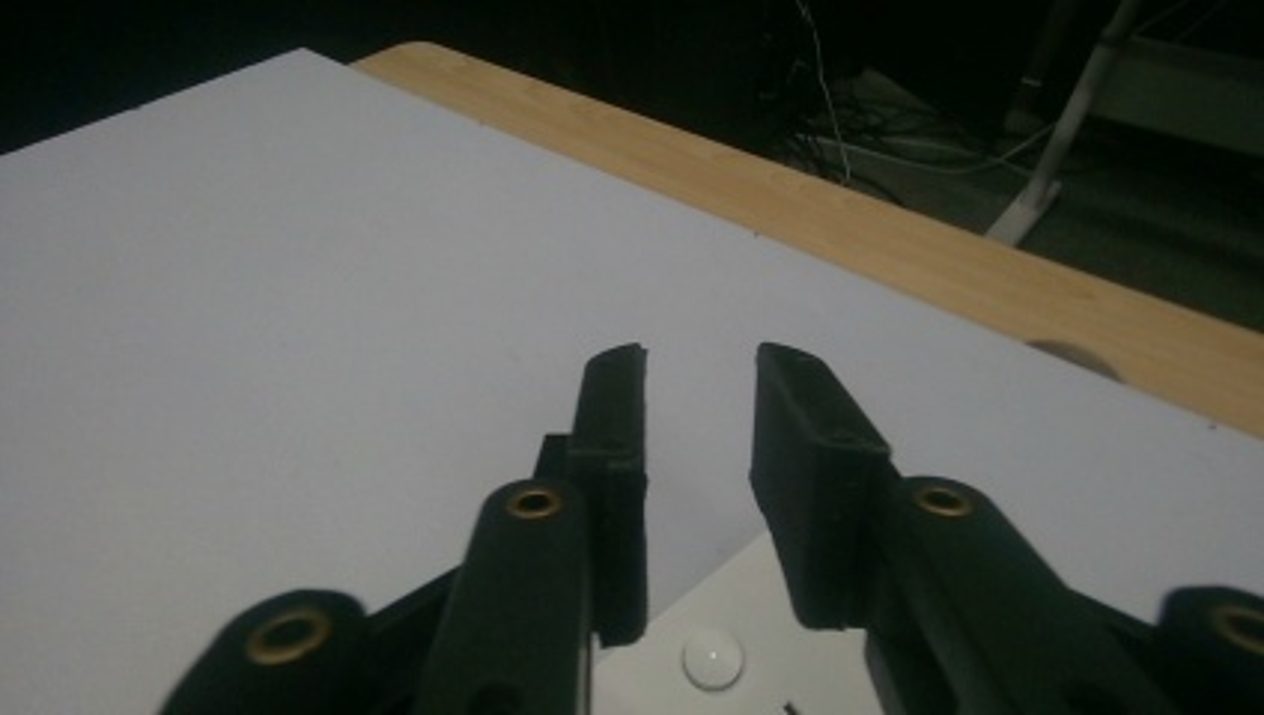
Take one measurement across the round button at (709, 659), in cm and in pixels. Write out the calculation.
Actual size ≈ 1.4 cm
Opposite edges: (684, 659), (743, 659)
Size in the image = 743 − 684 = 59 px
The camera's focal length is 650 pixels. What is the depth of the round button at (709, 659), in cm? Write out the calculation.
Depth = focal length × actual size / size in the image = 650 × 1.4 / 59 = 15.4 cm
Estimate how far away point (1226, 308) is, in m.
1.191
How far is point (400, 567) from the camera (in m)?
0.202
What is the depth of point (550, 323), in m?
0.276
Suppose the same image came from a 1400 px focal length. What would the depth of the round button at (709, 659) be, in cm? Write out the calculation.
Depth = focal length × actual size / size in the image = 1400 × 1.4 / 59 = 33.2 cm
